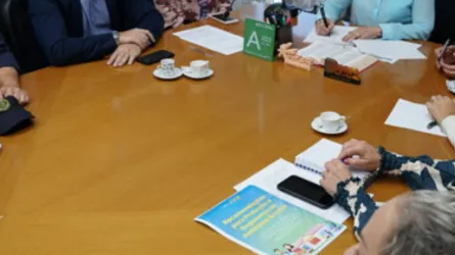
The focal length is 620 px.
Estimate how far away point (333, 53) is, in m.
2.40
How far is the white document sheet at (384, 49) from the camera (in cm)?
250.8
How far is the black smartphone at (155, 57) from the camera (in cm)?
233.0
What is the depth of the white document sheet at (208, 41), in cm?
258.6
